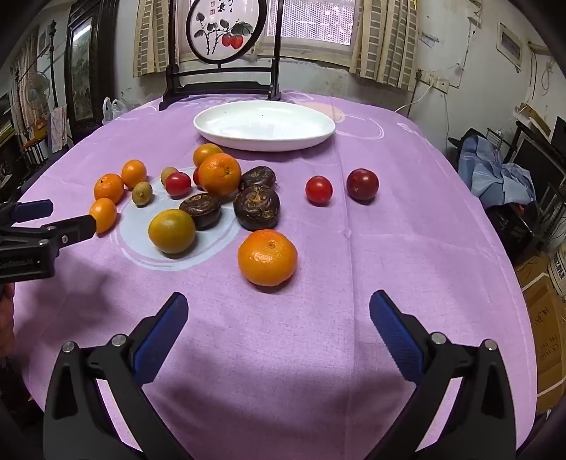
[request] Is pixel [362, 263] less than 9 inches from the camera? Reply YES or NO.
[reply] YES.
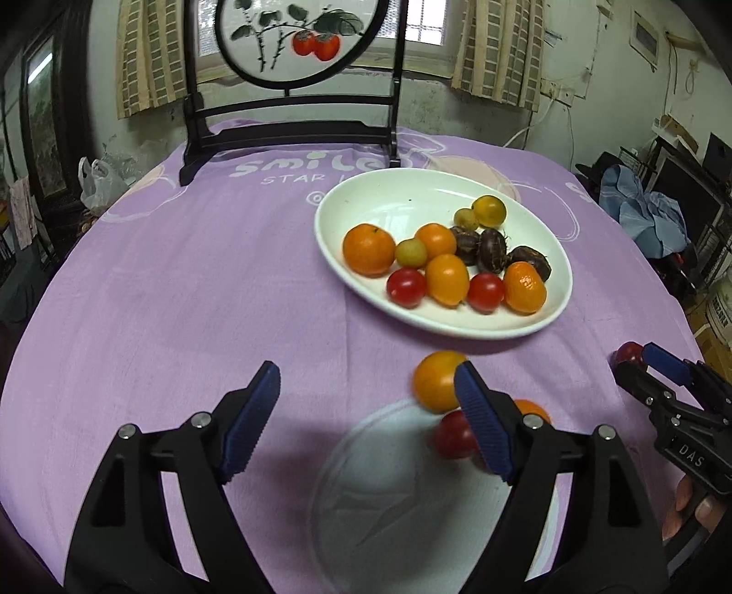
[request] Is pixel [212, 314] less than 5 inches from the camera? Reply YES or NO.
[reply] NO.
